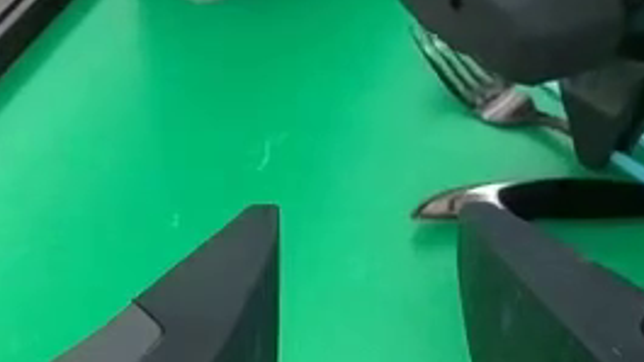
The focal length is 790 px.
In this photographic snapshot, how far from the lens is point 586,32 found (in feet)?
0.75

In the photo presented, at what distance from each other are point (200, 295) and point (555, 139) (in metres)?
0.29

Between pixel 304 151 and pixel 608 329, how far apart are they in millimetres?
285

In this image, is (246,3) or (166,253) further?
(246,3)

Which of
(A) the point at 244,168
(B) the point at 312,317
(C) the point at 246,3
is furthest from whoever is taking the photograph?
(C) the point at 246,3

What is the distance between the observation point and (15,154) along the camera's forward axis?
1.231ft

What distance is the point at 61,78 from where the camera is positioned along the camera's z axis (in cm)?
40.6

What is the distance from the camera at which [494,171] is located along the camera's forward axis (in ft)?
1.09

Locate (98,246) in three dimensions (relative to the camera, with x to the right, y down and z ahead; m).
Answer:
(-0.094, 0.027, 0.333)

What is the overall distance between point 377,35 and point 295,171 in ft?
0.31

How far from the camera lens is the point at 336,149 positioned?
0.35 metres

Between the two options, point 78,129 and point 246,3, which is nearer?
point 78,129

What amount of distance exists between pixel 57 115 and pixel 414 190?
0.601 feet

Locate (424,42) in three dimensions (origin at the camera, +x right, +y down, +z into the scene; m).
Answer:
(0.049, -0.067, 0.376)

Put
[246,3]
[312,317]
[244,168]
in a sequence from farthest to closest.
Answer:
[246,3], [244,168], [312,317]

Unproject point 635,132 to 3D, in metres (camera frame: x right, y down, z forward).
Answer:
(0.126, -0.020, 0.317)

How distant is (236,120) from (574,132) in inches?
5.98

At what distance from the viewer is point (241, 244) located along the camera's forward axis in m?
0.09

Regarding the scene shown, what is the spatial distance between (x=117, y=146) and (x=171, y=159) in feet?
0.10

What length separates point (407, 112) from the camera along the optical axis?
36.0cm

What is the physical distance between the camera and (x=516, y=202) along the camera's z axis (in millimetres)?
311

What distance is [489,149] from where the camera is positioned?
1.116 feet
